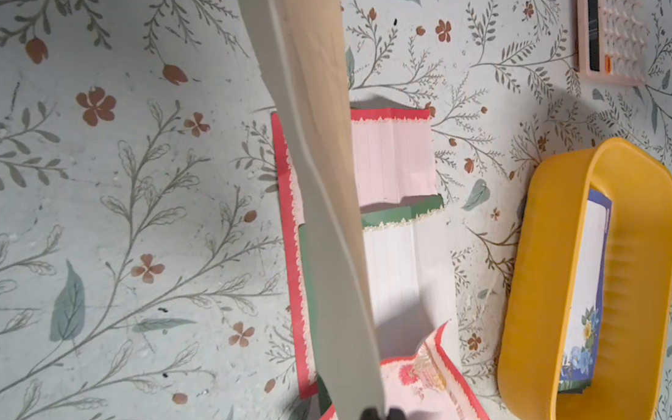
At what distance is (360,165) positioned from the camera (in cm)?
27.1

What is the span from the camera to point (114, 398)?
221 millimetres

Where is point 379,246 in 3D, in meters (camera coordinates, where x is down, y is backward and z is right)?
(0.023, -0.277, 0.031)

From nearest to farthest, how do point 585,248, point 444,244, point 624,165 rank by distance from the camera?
point 444,244 → point 624,165 → point 585,248

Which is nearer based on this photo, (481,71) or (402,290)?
(402,290)

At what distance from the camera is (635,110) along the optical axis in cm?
43.1

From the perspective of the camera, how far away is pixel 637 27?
407 mm

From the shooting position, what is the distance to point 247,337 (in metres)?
0.249

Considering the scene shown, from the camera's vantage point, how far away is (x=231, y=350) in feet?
0.804

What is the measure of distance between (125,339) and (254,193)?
0.094 m

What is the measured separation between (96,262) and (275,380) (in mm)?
116

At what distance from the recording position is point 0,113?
19.6cm

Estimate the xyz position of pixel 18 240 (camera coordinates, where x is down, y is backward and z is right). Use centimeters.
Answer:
(1.3, -20.1, -14.1)

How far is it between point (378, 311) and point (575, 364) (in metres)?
0.230

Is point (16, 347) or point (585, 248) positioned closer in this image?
point (16, 347)

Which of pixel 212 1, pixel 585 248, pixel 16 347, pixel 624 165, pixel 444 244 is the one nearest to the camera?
pixel 16 347

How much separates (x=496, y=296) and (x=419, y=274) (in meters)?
0.096

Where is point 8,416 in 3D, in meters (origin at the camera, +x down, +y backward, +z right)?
(0.086, -0.203, -0.145)

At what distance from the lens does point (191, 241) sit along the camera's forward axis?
0.764 ft

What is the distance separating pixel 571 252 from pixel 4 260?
0.331 metres

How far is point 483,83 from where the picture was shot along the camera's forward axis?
0.325 m

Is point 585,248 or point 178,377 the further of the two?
point 585,248

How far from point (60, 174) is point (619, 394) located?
1.543ft
